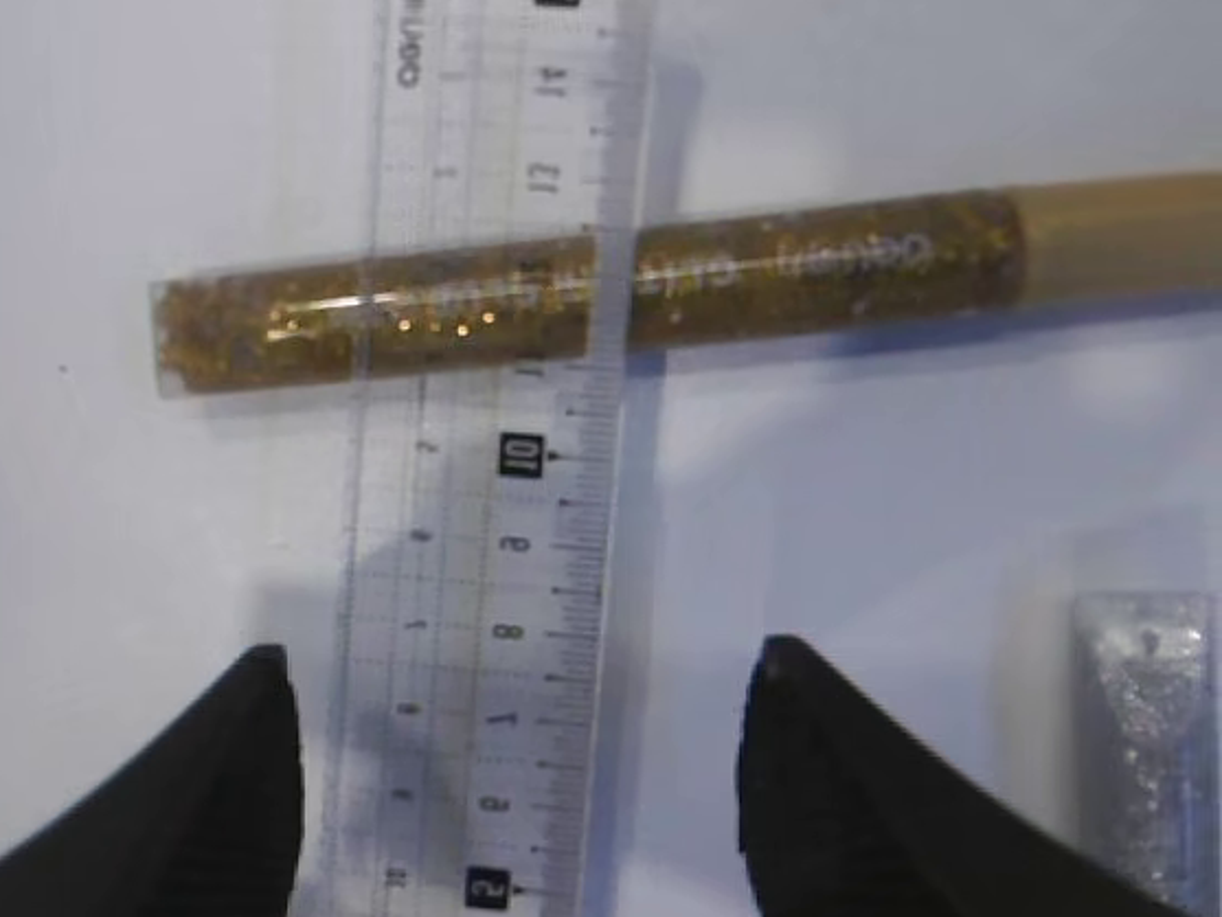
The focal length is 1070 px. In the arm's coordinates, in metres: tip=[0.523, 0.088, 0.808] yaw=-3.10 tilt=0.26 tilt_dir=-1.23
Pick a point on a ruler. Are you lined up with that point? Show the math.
Ruler: at (501, 512)
Going straight down, the gripper lands at: (514, 670)
Gap right in the picture ~ -0.001 m
Gap up in the picture ~ 0.017 m
Picture right, in the arm's axes = (cos(yaw), sin(yaw)) = (cos(-3.10), sin(-3.10)) = (-0.999, -0.042)
Picture up, in the arm's axes = (-sin(yaw), cos(yaw)) = (0.042, -0.999)
Move = gap right * picture right + gap up * picture up = -0.001 * (-0.999, -0.042) + 0.017 * (0.042, -0.999) = (0.002, -0.017) m
Goal = tip + move = (0.523, 0.088) + (0.002, -0.017) = (0.525, 0.071) m
Distance to move = sqrt(0.002**2 + (-0.017)**2) = 0.017 m
Lined up (within 0.02 m)? 0.017 < 0.02, so yes
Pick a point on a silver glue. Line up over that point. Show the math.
Silver glue: at (1146, 729)
Going straight down, the gripper lands at: (514, 670)
Gap right in the picture ~ 0.072 m
Gap up in the picture ~ -0.008 m
Picture right, in the arm's axes = (cos(yaw), sin(yaw)) = (cos(-3.10), sin(-3.10)) = (-0.999, -0.042)
Picture up, in the arm's axes = (-sin(yaw), cos(yaw)) = (0.042, -0.999)
Move = gap right * picture right + gap up * picture up = 0.072 * (-0.999, -0.042) + (-0.008) * (0.042, -0.999) = (-0.072, 0.005) m
Goal = tip + move = (0.523, 0.088) + (-0.072, 0.005) = (0.451, 0.093) m
Distance to move = sqrt((-0.072)**2 + 0.005**2) = 0.072 m
Lined up already (within 0.02 m)? 0.072 >= 0.02, so no
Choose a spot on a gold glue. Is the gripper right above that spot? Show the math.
Gold glue: at (586, 290)
Going straight down, the gripper lands at: (514, 670)
Gap right in the picture ~ 0.008 m
Gap up in the picture ~ 0.042 m
Picture right, in the arm's axes = (cos(yaw), sin(yaw)) = (cos(-3.10), sin(-3.10)) = (-0.999, -0.042)
Picture up, in the arm's axes = (-sin(yaw), cos(yaw)) = (0.042, -0.999)
Move = gap right * picture right + gap up * picture up = 0.008 * (-0.999, -0.042) + 0.042 * (0.042, -0.999) = (-0.006, -0.042) m
Goal = tip + move = (0.523, 0.088) + (-0.006, -0.042) = (0.517, 0.046) m
Distance to move = sqrt((-0.006)**2 + (-0.042)**2) = 0.042 m
Lined up (within 0.02 m)? 0.042 >= 0.02, so no
